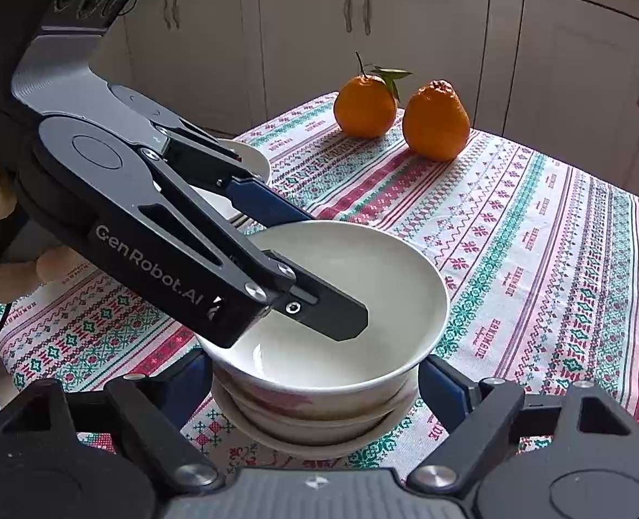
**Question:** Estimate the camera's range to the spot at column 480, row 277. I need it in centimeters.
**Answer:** 31.4 centimeters

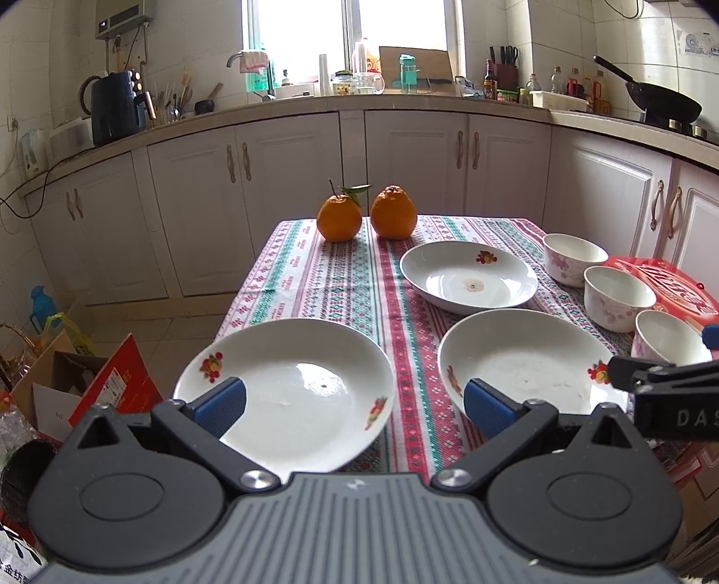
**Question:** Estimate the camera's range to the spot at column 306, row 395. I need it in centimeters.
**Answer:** 27.9 centimeters

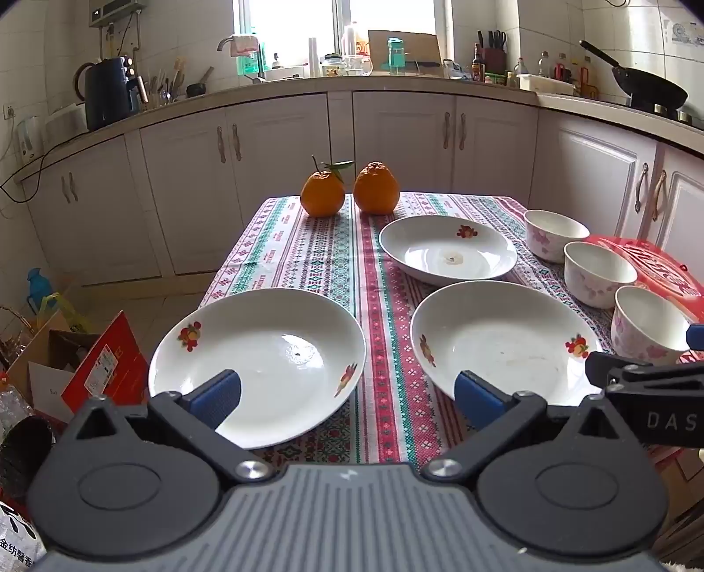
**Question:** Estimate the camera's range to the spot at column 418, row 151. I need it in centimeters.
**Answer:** 112.0 centimeters

